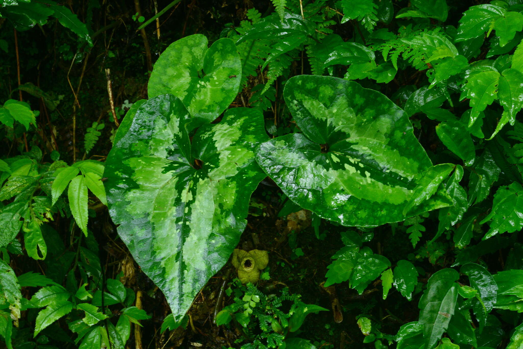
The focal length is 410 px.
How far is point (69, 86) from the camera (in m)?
0.42
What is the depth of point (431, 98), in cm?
27.0
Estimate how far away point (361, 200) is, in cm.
23.9
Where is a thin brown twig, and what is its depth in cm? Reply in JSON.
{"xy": [111, 96], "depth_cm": 33.1}
